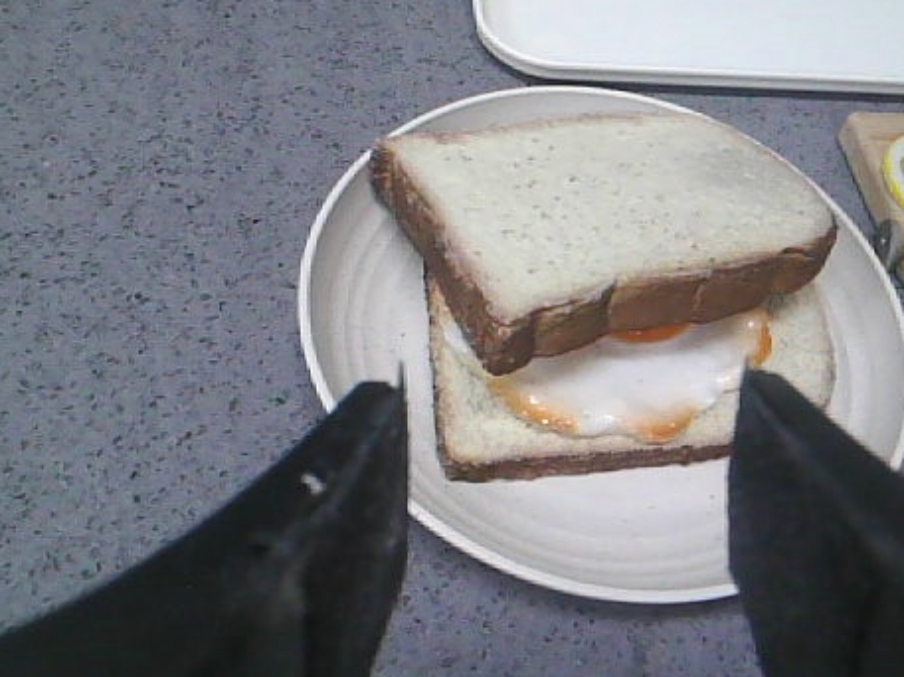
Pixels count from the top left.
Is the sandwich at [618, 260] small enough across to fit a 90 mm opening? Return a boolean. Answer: False
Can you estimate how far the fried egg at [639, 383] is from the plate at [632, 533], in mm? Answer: Just about 44 mm.
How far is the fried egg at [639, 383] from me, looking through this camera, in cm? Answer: It's roughly 29.8 cm from the lens.
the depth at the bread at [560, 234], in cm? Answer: 29.4 cm from the camera.
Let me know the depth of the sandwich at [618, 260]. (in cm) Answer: 28.7 cm or so.
